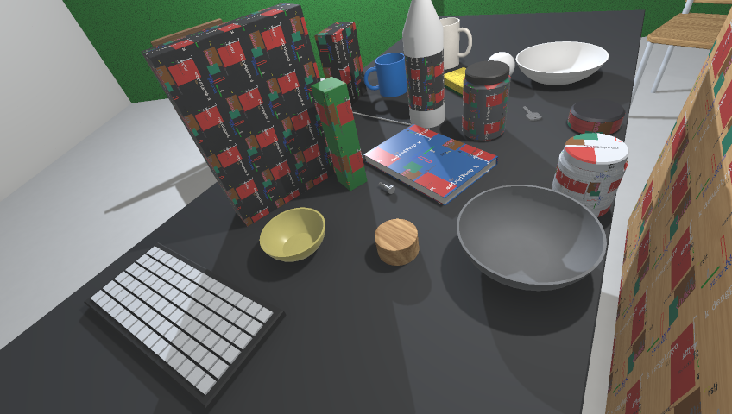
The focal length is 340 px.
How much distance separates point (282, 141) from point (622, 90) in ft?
2.313

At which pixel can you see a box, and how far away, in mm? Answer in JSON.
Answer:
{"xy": [342, 57], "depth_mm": 799}

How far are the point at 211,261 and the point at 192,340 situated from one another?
14.8 cm

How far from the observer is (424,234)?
51.2 cm

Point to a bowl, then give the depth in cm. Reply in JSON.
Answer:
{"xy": [531, 237], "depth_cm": 46.8}

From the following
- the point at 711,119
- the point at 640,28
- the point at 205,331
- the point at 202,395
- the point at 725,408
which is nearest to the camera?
the point at 202,395

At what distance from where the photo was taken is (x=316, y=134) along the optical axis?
0.600 m

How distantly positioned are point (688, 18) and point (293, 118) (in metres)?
2.402

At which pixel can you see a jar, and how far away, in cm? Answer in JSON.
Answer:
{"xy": [485, 99], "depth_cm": 60.0}

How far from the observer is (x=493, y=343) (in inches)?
14.82

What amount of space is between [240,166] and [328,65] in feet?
1.355

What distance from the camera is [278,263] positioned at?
0.519m

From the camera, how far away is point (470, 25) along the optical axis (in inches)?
46.60

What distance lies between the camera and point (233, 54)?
0.458 m

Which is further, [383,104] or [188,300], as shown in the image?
[383,104]

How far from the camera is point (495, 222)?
48.6 cm

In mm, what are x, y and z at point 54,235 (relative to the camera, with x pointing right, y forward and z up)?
(-1976, 2156, -184)

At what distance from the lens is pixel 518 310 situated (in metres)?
0.400

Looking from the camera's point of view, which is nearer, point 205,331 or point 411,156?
point 205,331

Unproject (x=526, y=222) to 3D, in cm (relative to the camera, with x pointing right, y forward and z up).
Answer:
(22.6, 47.9, -2.1)
